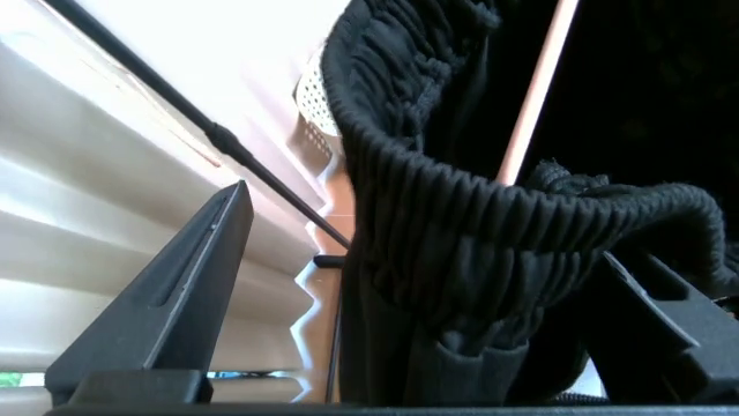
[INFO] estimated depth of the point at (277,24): 1.145m
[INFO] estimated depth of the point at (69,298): 0.580m
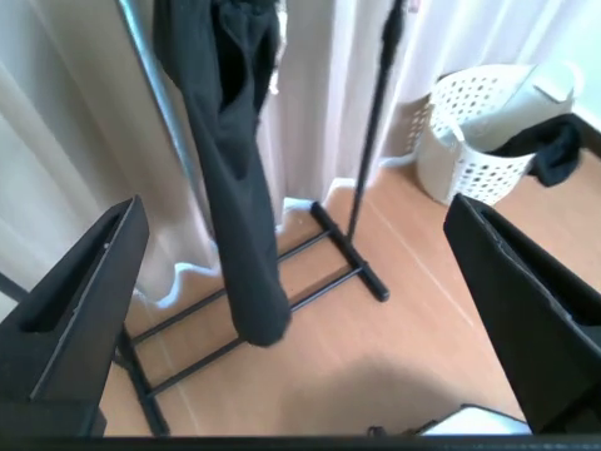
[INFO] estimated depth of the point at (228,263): 0.494m
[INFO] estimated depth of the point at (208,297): 1.308m
